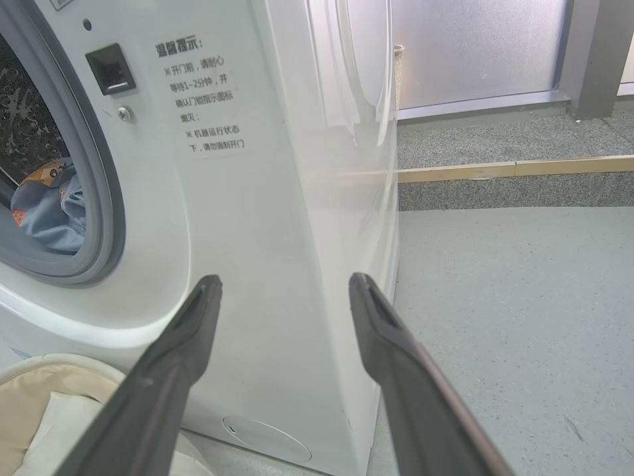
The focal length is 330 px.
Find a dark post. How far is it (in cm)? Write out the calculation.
Pixel: (596, 59)
Opposite edges: (564, 48), (625, 63)
Apparent size = sqrt((625 - 564)**2 + (63 - 48)**2) = 63 px
Physical size ~ 12.9 cm
Depth = focal length * physical size / apparent size = 330 * 12.9 / 63 = 67.6 cm
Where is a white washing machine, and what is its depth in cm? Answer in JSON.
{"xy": [260, 217], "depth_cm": 16.5}
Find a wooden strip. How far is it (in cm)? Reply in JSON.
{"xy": [557, 165], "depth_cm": 63.3}
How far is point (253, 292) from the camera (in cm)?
20.5
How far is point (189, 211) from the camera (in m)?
0.178
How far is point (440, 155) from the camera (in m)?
0.747
